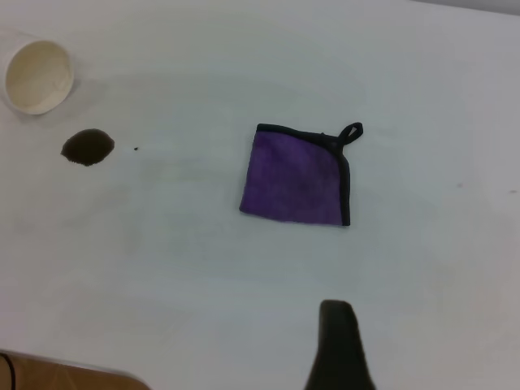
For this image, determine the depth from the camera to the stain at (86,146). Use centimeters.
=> roughly 57.3 centimeters
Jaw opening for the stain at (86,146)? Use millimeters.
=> roughly 50 millimeters
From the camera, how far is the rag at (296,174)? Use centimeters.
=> roughly 55.0 centimeters
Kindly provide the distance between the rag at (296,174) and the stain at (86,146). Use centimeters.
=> roughly 24.3 centimeters
